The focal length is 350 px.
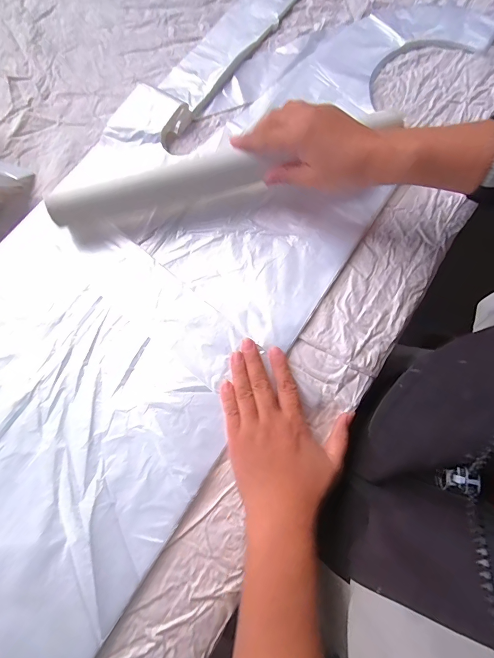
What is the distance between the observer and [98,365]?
32.9 centimetres

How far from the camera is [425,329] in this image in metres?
0.53

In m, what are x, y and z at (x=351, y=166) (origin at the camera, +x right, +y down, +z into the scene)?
(0.093, -0.145, 0.312)

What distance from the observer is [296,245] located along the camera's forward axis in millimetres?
367

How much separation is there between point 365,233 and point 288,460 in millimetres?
246

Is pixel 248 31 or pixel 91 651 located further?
pixel 248 31

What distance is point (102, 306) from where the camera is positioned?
34.5 cm

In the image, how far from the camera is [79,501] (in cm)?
29.4

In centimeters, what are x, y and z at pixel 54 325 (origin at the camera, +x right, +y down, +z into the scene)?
(-18.6, -0.4, 34.0)

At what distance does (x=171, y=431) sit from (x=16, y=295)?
0.21 m

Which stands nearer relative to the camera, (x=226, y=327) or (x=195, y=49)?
(x=226, y=327)

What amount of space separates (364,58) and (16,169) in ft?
1.44

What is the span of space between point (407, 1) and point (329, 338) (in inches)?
19.20

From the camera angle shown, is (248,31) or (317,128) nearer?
(317,128)

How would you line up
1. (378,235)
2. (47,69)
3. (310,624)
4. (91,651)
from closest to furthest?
(310,624) → (91,651) → (378,235) → (47,69)

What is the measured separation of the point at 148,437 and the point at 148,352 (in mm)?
78

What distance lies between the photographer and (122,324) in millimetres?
340

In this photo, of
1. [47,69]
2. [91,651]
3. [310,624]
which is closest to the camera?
[310,624]

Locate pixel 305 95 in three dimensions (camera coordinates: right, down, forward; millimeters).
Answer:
(71, -283, 426)

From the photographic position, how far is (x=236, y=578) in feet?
0.94

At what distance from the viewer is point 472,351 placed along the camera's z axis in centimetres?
16.1

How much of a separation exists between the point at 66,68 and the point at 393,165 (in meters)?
0.42

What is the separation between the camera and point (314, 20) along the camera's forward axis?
1.519ft
